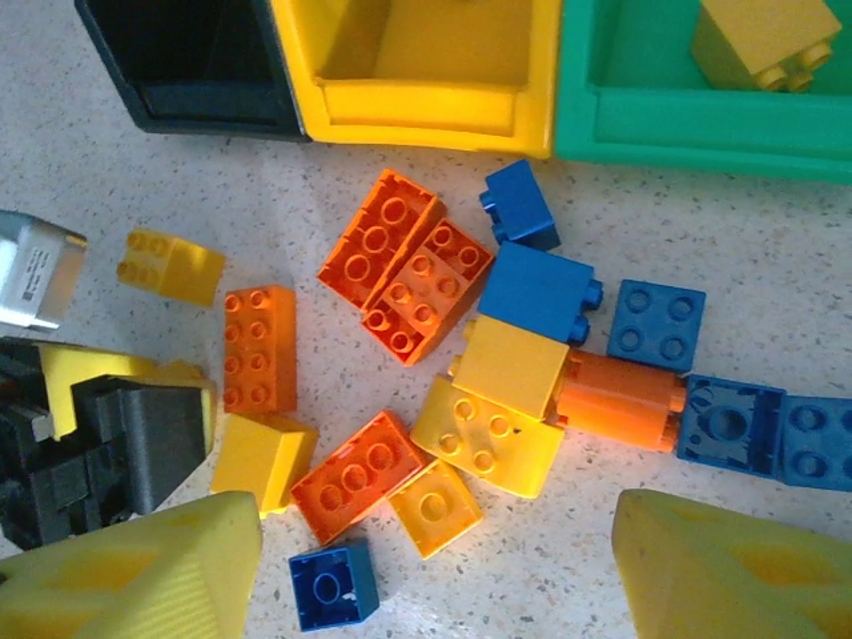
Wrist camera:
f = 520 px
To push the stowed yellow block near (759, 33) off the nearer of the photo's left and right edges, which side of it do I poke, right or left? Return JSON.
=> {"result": "left"}
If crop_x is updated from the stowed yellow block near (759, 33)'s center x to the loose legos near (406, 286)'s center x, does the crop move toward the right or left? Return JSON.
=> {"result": "left"}
